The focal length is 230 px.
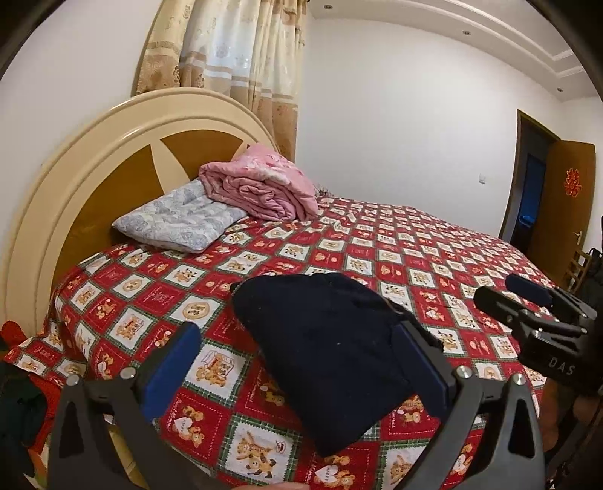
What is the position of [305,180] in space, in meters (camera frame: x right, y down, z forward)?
(0.051, -0.372, 1.079)

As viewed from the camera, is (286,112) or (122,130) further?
(286,112)

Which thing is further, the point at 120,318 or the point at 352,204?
the point at 352,204

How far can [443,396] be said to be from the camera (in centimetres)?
5.9

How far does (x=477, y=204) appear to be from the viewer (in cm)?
188.7

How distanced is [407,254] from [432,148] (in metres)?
1.846

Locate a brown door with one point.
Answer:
[560, 203]

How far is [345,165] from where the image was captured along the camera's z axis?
2107 millimetres

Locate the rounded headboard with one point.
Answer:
(94, 158)

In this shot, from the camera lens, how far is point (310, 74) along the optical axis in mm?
1794

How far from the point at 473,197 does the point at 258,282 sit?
8.483 feet

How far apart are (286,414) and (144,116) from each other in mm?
863

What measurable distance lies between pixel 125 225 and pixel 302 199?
65.0 cm

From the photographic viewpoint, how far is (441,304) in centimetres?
47.7

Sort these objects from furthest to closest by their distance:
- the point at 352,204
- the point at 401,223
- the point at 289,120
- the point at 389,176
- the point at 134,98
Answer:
the point at 389,176, the point at 289,120, the point at 352,204, the point at 401,223, the point at 134,98

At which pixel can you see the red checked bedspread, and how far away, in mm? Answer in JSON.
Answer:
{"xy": [414, 256], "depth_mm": 716}

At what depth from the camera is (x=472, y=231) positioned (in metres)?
1.288

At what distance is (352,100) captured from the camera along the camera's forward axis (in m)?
1.830

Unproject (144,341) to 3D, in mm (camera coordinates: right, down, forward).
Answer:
(-250, 141, 308)

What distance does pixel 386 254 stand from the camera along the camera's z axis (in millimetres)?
698
